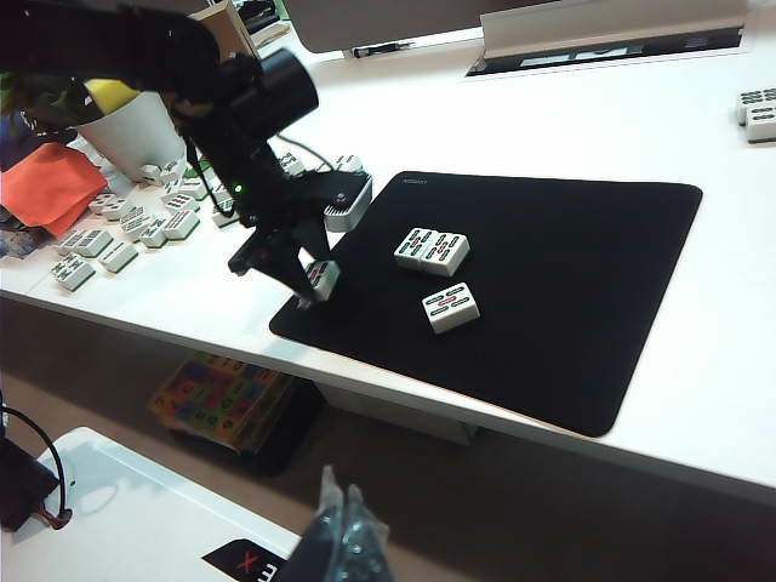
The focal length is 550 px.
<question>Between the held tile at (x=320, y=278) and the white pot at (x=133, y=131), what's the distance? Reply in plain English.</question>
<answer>A straight line from the held tile at (x=320, y=278) to the white pot would be 62.2 cm long.</answer>
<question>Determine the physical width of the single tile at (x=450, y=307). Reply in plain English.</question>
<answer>Edge to edge, the single tile at (x=450, y=307) spans 4.3 cm.</answer>
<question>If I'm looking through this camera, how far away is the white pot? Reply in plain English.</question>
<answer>The range from the camera to the white pot is 98.1 cm.</answer>
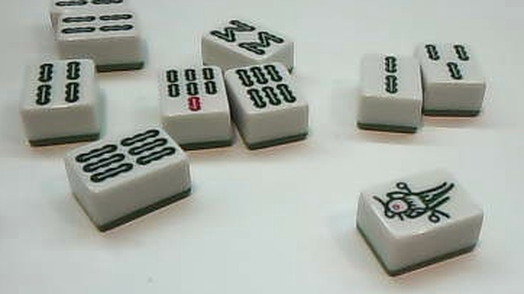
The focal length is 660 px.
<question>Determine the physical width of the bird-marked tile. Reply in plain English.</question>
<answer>Edge to edge, the bird-marked tile spans 4.8 cm.</answer>
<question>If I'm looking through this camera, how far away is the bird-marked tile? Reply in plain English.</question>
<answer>The range from the camera to the bird-marked tile is 26.4 cm.</answer>
